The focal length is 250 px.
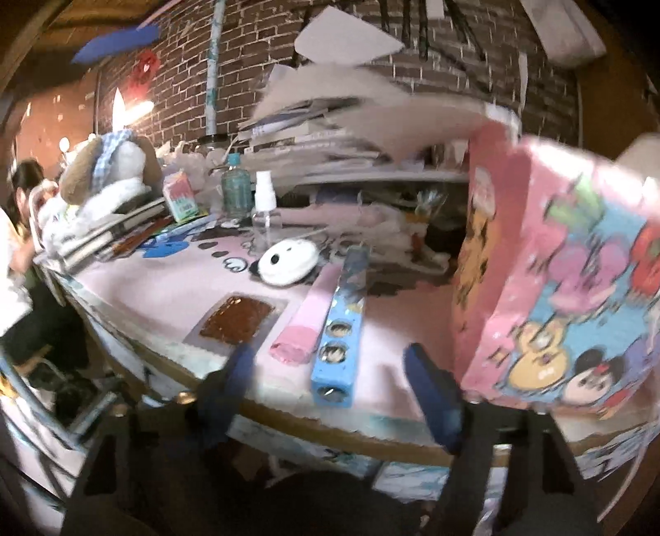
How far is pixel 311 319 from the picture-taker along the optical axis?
17.0 cm

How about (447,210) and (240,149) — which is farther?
(240,149)

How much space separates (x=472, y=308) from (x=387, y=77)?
700mm

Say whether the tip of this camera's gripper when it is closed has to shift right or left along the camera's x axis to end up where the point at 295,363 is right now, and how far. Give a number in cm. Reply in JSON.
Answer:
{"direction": "left", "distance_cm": 2.3}

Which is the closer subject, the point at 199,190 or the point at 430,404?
the point at 430,404

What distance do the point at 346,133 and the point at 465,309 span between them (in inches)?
14.06

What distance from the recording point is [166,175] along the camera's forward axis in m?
0.45

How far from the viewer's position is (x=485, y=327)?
93 millimetres

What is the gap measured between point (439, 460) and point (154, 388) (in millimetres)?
318

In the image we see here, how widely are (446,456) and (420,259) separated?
0.22 metres

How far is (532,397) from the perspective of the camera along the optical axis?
0.298 ft

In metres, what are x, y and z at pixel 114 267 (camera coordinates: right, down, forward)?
(-0.306, -0.016, 0.264)

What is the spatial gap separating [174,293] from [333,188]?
0.30 meters

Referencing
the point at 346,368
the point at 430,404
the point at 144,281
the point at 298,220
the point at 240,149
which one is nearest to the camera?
the point at 430,404

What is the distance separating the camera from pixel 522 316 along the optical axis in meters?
0.08

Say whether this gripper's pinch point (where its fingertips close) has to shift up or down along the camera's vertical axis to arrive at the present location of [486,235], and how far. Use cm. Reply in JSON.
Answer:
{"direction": "up", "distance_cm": 5.8}

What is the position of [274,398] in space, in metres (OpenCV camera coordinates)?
(-0.031, 0.067, 0.130)

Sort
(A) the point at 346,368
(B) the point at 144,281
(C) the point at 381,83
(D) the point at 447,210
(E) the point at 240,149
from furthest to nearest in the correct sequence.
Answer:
(E) the point at 240,149 → (C) the point at 381,83 → (D) the point at 447,210 → (B) the point at 144,281 → (A) the point at 346,368

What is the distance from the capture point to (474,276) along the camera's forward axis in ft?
0.41

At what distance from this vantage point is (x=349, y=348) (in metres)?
0.13

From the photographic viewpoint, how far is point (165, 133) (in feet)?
2.64

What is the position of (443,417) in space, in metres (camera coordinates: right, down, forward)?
(0.038, 0.046, 0.070)

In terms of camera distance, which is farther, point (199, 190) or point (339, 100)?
point (199, 190)

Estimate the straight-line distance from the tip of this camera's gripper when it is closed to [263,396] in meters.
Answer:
0.05

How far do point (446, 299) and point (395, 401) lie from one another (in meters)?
0.12

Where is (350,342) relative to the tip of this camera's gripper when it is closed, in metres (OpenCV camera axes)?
(0.010, -0.002, 0.005)

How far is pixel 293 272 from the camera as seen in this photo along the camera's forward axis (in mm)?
217
